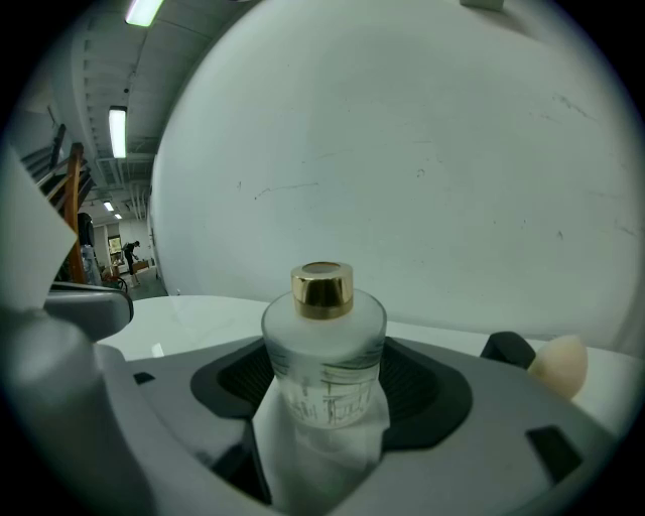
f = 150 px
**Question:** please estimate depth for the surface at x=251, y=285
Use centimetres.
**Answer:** 32.8

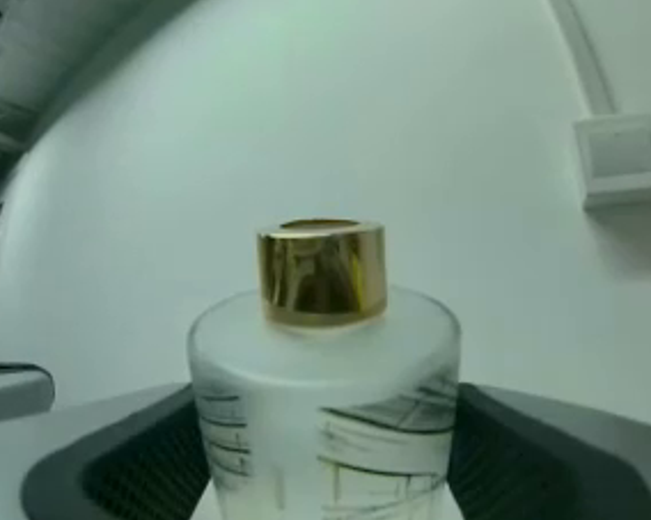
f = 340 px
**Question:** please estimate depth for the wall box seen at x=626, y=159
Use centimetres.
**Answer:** 27.9

